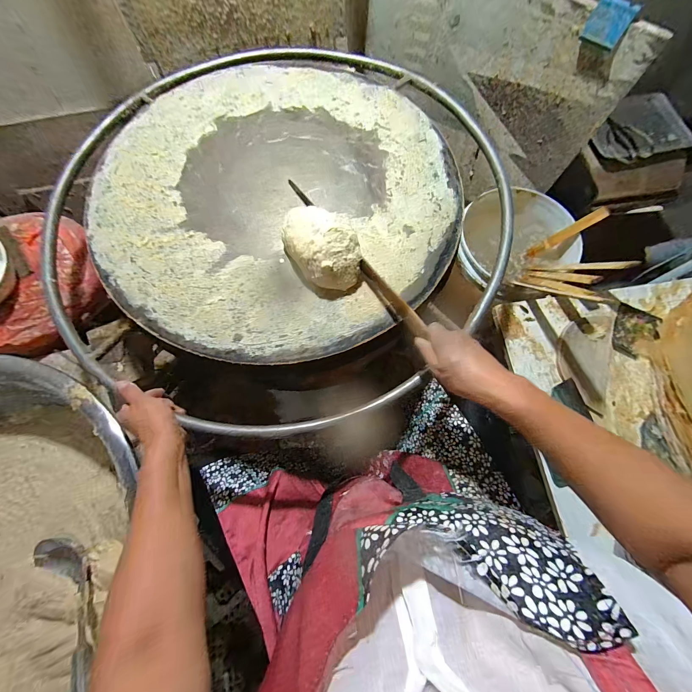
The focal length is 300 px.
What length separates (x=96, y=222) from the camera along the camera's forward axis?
50.8 cm

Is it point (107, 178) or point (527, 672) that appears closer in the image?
point (527, 672)

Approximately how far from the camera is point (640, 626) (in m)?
0.17

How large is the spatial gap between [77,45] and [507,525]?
1.18 meters

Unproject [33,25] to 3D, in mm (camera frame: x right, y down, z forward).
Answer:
(-661, -678, 643)

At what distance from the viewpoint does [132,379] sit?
23.59 inches

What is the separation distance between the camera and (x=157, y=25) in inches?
26.90

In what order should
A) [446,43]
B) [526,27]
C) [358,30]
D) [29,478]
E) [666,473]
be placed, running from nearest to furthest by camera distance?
[666,473], [29,478], [526,27], [446,43], [358,30]

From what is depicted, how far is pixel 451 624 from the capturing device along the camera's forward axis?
19.5 cm

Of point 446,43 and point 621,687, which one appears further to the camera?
point 446,43

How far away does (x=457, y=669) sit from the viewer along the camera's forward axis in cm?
17.2

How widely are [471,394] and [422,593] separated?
0.20 m

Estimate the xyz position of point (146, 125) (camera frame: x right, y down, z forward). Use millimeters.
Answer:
(-373, -412, 569)

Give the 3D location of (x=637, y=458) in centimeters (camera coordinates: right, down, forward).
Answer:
(25.2, 9.7, 26.3)

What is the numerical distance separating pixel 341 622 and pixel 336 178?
1.902 ft

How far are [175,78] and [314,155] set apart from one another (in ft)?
1.36

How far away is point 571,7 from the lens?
0.56 m

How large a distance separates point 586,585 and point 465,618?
0.255 feet

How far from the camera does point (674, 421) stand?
21.93 inches

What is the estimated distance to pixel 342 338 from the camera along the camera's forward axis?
45.1 cm

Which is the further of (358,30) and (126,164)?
(358,30)

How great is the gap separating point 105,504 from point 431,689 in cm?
62.2

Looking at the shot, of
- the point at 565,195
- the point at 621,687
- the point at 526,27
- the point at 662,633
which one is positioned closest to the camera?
the point at 621,687
